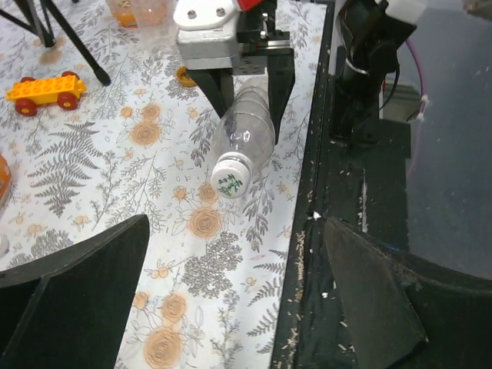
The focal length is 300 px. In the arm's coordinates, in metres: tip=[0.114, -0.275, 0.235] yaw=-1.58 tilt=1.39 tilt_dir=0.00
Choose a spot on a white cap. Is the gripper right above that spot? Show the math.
White cap: pixel (231, 176)
Where the gripper would land: (243, 298)
Offset right in the image ≈ -0.007 m
Offset up in the image ≈ 0.060 m
Image right, in the arm's axes = (cos(yaw), sin(yaw)) = (cos(-1.58), sin(-1.58)) = (-0.009, -1.000)
Image up, in the arm's axes = (-sin(yaw), cos(yaw)) = (1.000, -0.009)
Move = offset right × image right + offset up × image up = -0.007 × (-0.009, -1.000) + 0.060 × (1.000, -0.009) = (0.060, 0.006) m
Target = tip + move = (0.114, -0.275) + (0.060, 0.006) = (0.174, -0.269) m
Distance to move = √(0.060² + 0.006²) = 0.060 m
Lined up (within 0.02 m)? 0.060 ≥ 0.02, so no
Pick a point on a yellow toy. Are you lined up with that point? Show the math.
Yellow toy: pixel (64, 90)
Where the gripper would land: (243, 298)
Offset right in the image ≈ -0.276 m
Offset up in the image ≈ 0.293 m
Image right, in the arm's axes = (cos(yaw), sin(yaw)) = (cos(-1.58), sin(-1.58)) = (-0.009, -1.000)
Image up, in the arm's axes = (-sin(yaw), cos(yaw)) = (1.000, -0.009)
Move = offset right × image right + offset up × image up = -0.276 × (-0.009, -1.000) + 0.293 × (1.000, -0.009) = (0.295, 0.273) m
Target = tip + move = (0.114, -0.275) + (0.295, 0.273) = (0.409, -0.002) m
Distance to move = √(0.295² + 0.273²) = 0.402 m
Lined up (within 0.02 m)? 0.402 ≥ 0.02, so no
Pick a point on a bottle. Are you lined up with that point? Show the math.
Bottle: pixel (243, 144)
Where the gripper would land: (243, 298)
Offset right in the image ≈ 0.001 m
Offset up in the image ≈ 0.098 m
Image right, in the arm's axes = (cos(yaw), sin(yaw)) = (cos(-1.58), sin(-1.58)) = (-0.009, -1.000)
Image up, in the arm's axes = (-sin(yaw), cos(yaw)) = (1.000, -0.009)
Move = offset right × image right + offset up × image up = 0.001 × (-0.009, -1.000) + 0.098 × (1.000, -0.009) = (0.098, -0.002) m
Target = tip + move = (0.114, -0.275) + (0.098, -0.002) = (0.212, -0.277) m
Distance to move = √(0.098² + (-0.002)²) = 0.098 m
Lined up (within 0.02 m)? 0.098 ≥ 0.02, so no
